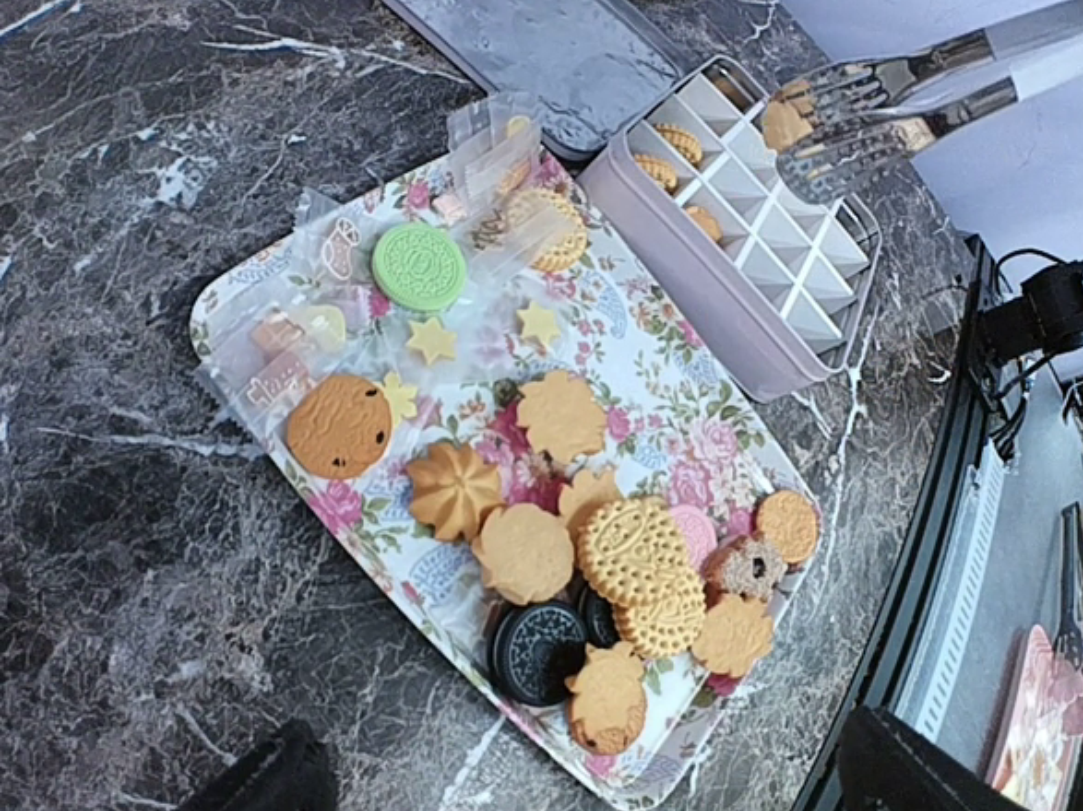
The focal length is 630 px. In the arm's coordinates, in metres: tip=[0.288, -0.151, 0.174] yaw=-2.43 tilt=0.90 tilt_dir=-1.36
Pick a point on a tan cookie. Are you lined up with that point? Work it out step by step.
Tan cookie: pixel (338, 430)
Spot straight below the gripper: (371, 685)
Error right in the picture ~ -0.022 m
Error up in the picture ~ 0.097 m
Picture right, in the arm's axes = (cos(yaw), sin(yaw)) = (cos(-2.43), sin(-2.43)) = (-0.757, -0.653)
Picture up, in the arm's axes = (-sin(yaw), cos(yaw)) = (0.653, -0.757)
Move = error right * picture right + error up * picture up = -0.022 * (-0.757, -0.653) + 0.097 * (0.653, -0.757) = (0.080, -0.059) m
New position = tip + move = (0.288, -0.151) + (0.080, -0.059) = (0.368, -0.210) m
Distance to move = sqrt(0.080**2 + (-0.059)**2) = 0.099 m
Lined up (within 0.02 m)? 0.099 >= 0.02, so no
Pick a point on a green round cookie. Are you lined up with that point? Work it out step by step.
Green round cookie: pixel (419, 268)
Spot straight below the gripper: (371, 685)
Error right in the picture ~ 0.004 m
Error up in the picture ~ 0.178 m
Picture right, in the arm's axes = (cos(yaw), sin(yaw)) = (cos(-2.43), sin(-2.43)) = (-0.757, -0.653)
Picture up, in the arm's axes = (-sin(yaw), cos(yaw)) = (0.653, -0.757)
Move = error right * picture right + error up * picture up = 0.004 * (-0.757, -0.653) + 0.178 * (0.653, -0.757) = (0.113, -0.137) m
New position = tip + move = (0.288, -0.151) + (0.113, -0.137) = (0.401, -0.288) m
Distance to move = sqrt(0.113**2 + (-0.137)**2) = 0.178 m
Lined up (within 0.02 m)? 0.178 >= 0.02, so no
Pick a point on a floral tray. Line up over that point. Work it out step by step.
Floral tray: pixel (687, 439)
Spot straight below the gripper: (371, 685)
Error right in the picture ~ 0.158 m
Error up in the picture ~ 0.124 m
Picture right, in the arm's axes = (cos(yaw), sin(yaw)) = (cos(-2.43), sin(-2.43)) = (-0.757, -0.653)
Picture up, in the arm's axes = (-sin(yaw), cos(yaw)) = (0.653, -0.757)
Move = error right * picture right + error up * picture up = 0.158 * (-0.757, -0.653) + 0.124 * (0.653, -0.757) = (-0.039, -0.197) m
New position = tip + move = (0.288, -0.151) + (-0.039, -0.197) = (0.249, -0.348) m
Distance to move = sqrt((-0.039)**2 + (-0.197)**2) = 0.201 m
Already lined up (within 0.02 m)? 0.201 >= 0.02, so no
